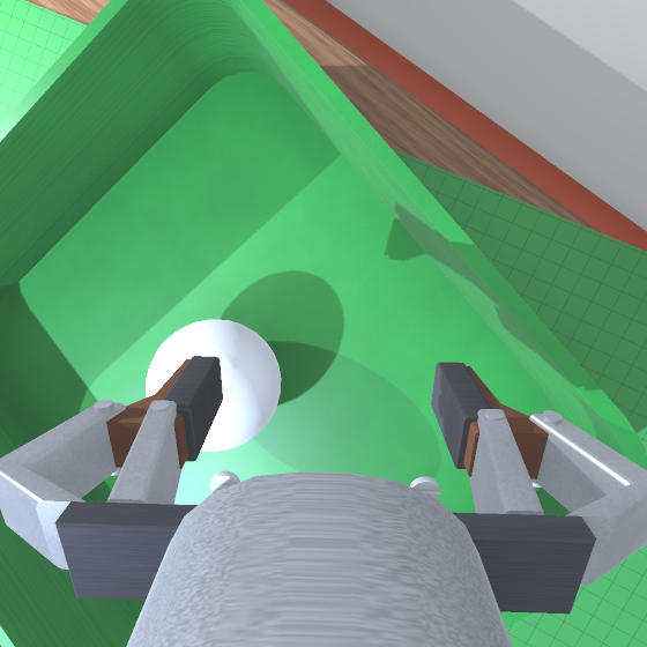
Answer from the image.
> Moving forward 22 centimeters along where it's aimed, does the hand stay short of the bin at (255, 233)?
no
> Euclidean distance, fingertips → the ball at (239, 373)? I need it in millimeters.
Something like 55 millimeters.
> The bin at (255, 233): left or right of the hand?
Left!
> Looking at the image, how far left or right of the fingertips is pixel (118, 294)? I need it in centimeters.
That's 12.6 centimeters left.
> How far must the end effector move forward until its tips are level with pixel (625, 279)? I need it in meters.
About 0.077 meters along the axis.
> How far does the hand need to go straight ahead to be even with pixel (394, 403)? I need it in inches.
Approximately 2.7 inches.
